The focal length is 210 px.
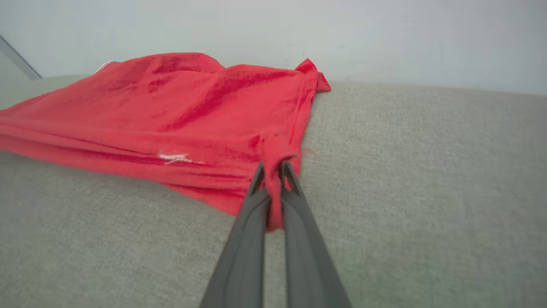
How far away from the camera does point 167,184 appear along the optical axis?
0.559 ft

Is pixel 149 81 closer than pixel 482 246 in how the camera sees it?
No

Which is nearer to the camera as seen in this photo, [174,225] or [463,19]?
[174,225]

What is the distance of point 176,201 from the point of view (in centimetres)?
16.1

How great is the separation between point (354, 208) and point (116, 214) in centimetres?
17.8

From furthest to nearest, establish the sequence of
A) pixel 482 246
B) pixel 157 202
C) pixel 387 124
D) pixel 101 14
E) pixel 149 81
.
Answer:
1. pixel 101 14
2. pixel 149 81
3. pixel 387 124
4. pixel 157 202
5. pixel 482 246

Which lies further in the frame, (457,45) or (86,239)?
(457,45)

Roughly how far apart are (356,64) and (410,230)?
34.6 cm

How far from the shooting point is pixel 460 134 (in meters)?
0.19

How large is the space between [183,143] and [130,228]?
7.4 cm

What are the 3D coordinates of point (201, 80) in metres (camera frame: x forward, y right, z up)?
(0.258, -0.087, 0.088)

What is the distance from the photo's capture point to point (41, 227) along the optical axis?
0.16 metres

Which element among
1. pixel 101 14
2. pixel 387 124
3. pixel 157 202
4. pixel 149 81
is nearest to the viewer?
pixel 157 202

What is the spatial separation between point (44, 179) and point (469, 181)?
0.37m

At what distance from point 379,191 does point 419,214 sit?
29 mm

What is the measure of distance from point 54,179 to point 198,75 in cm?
18.5

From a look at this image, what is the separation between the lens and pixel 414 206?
0.14 m

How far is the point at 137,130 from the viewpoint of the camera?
8.24 inches

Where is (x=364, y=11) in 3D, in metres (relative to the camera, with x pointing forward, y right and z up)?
(0.328, 0.148, 0.224)

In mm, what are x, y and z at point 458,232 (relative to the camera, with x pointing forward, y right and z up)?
(130, 120, -53)

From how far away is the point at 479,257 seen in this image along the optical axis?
119 mm

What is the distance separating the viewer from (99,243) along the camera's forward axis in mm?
144

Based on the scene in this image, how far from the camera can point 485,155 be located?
16.9 centimetres
